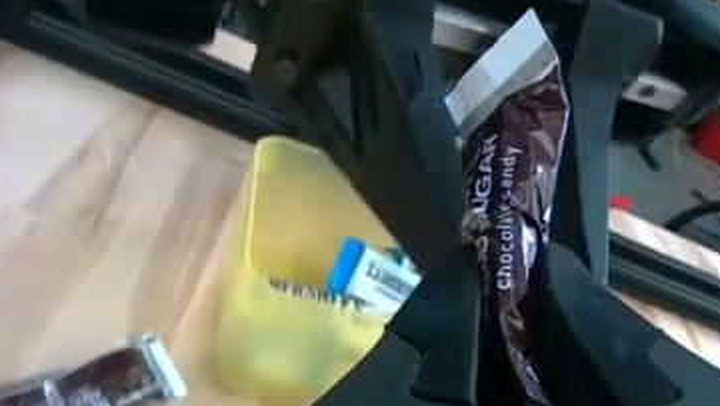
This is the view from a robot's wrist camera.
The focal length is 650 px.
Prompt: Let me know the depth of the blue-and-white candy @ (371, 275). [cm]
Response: 36.2 centimeters

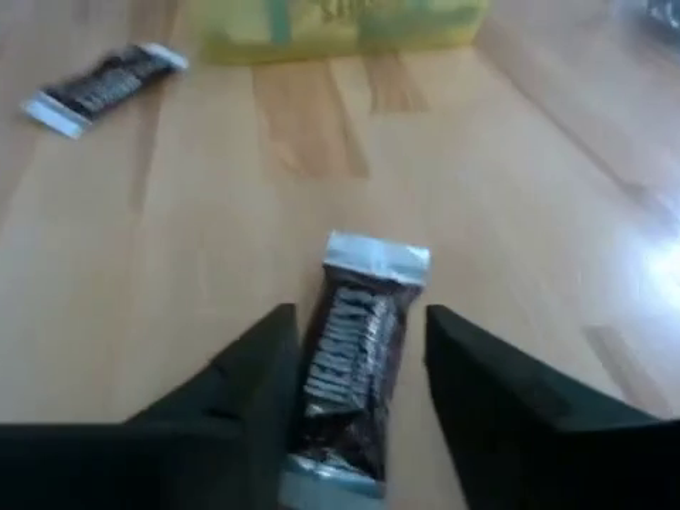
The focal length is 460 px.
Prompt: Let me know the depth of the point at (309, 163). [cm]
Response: 19.6 centimeters

